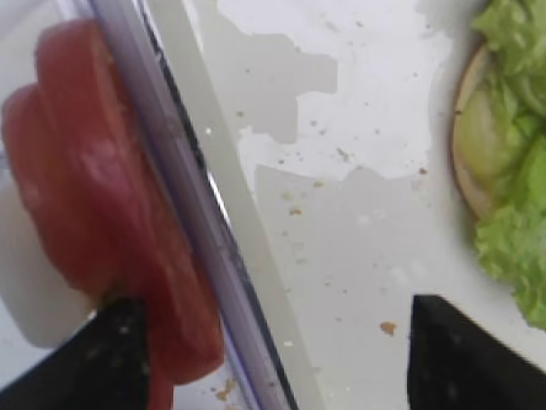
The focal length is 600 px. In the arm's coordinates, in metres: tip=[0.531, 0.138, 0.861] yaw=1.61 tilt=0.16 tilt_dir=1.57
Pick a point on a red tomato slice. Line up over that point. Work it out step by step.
Red tomato slice: at (86, 106)
Going straight down, the gripper lands at: (237, 197)
Offset right in the image ≈ -0.035 m
Offset up in the image ≈ 0.042 m
Image right, in the arm's axes = (cos(yaw), sin(yaw)) = (cos(1.61), sin(1.61)) = (-0.039, 0.999)
Image up, in the arm's axes = (-sin(yaw), cos(yaw)) = (-0.999, -0.039)
Move = offset right × image right + offset up × image up = -0.035 × (-0.039, 0.999) + 0.042 × (-0.999, -0.039) = (-0.041, -0.037) m
Goal = tip + move = (0.531, 0.138) + (-0.041, -0.037) = (0.490, 0.101) m
Length of the move = √((-0.041)² + (-0.037)²) = 0.055 m
Already lined up (within 0.02 m)? 0.055 ≥ 0.02, so no
